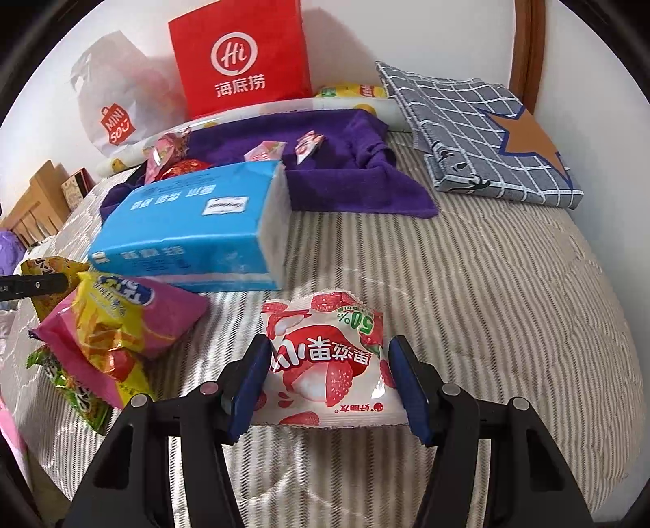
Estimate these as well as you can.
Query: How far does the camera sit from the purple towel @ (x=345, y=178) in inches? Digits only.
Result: 7
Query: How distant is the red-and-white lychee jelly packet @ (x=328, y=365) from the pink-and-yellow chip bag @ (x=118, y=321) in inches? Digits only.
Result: 4
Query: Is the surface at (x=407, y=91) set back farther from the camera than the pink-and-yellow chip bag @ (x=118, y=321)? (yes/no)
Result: Yes.
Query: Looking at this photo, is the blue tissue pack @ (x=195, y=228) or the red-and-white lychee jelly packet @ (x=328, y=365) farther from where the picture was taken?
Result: blue tissue pack
